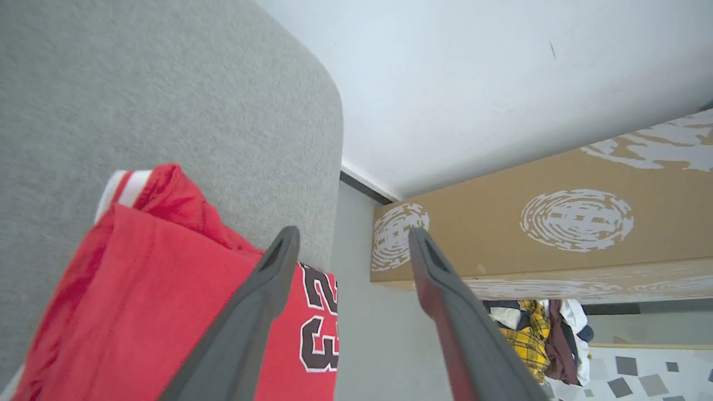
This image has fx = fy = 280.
What depth does the camera see the cardboard box at [535, 223] at in inches? Answer: 21.1
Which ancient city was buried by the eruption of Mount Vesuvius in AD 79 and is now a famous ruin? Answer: Pompeii
Please estimate how far the spot at pixel [279, 279] lies from the spot at pixel [240, 208]. Use inches. Answer: 5.5
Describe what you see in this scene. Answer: A red jersey lies on a grey cushioned surface, with two blurry gripper fingers in front of the view. To the right, a brown box with white circular patterns stands near a pale wall. A pile of clothes, including something yellow and black checked, is beyond it.
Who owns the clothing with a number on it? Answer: I can't tell from the photo who owns it.
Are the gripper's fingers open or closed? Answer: Open
Camera-to-spot at pixel [279, 279] range in inches? Answer: 3.3
Find the distance between the spot at pixel [461, 19] and the camera. Use inches. Answer: 16.0
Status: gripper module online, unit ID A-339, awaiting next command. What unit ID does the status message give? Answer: A-339
